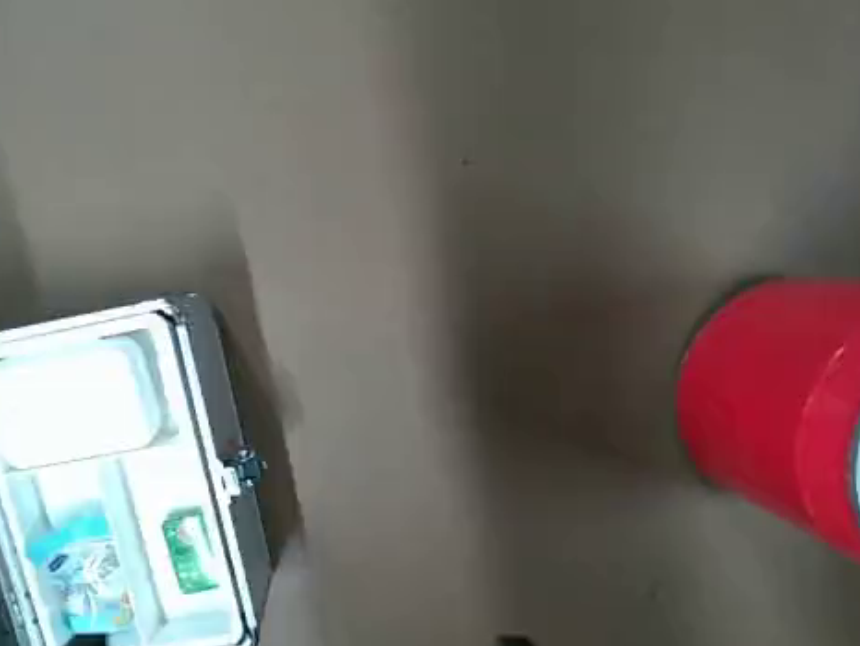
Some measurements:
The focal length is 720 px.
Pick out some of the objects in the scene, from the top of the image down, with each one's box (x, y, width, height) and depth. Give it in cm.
- green packet: [162, 508, 56, 86]; 51.4 cm
- blue plastic packet: [28, 511, 107, 124]; 52.0 cm

